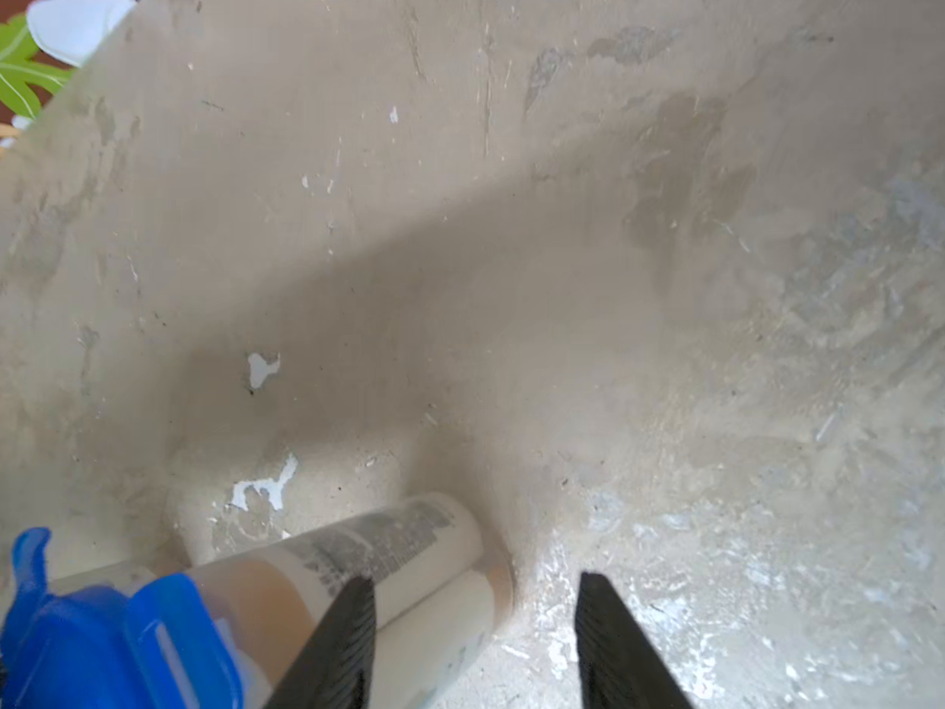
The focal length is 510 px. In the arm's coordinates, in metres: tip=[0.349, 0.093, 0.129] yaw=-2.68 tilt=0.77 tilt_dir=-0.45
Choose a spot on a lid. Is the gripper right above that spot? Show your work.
Lid: pixel (120, 692)
Where the gripper would land: (635, 486)
Offset right in the picture ~ -0.074 m
Offset up in the picture ~ -0.023 m
Picture right, in the arm's axes = (cos(yaw), sin(yaw)) = (cos(-2.68), sin(-2.68)) = (-0.895, -0.445)
Picture up, in the arm's axes = (-sin(yaw), cos(yaw)) = (0.445, -0.895)
Move = offset right * picture right + offset up * picture up = -0.074 * (-0.895, -0.445) + (-0.023) * (0.445, -0.895) = (0.056, 0.054) m
Goal = tip + move = (0.349, 0.093) + (0.056, 0.054) = (0.405, 0.147) m
Length of the move = sqrt(0.056**2 + 0.054**2) = 0.078 m
Lined up (within 0.02 m)? 0.078 >= 0.02, so no
